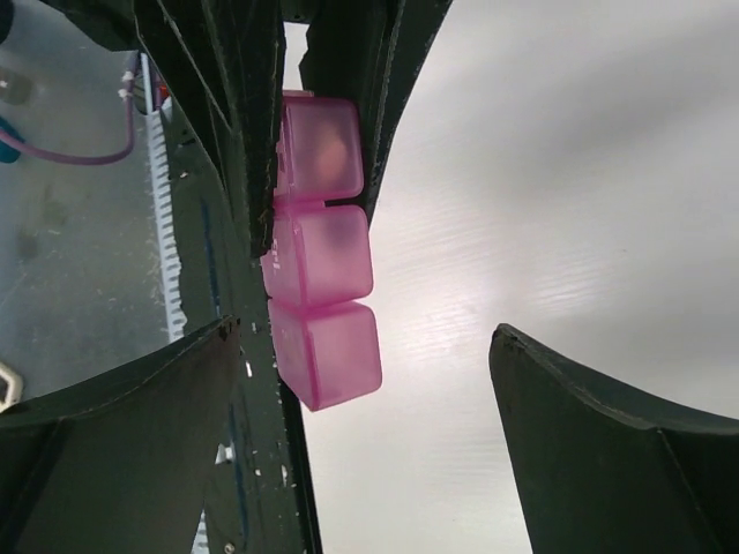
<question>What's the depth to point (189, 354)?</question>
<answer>about 11.0 centimetres</answer>
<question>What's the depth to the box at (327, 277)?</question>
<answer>about 11.9 centimetres</answer>
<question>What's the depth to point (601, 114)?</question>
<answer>about 28.2 centimetres</answer>
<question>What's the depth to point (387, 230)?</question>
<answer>about 34.6 centimetres</answer>
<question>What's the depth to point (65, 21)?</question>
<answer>about 56.6 centimetres</answer>
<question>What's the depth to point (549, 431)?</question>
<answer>about 9.9 centimetres</answer>
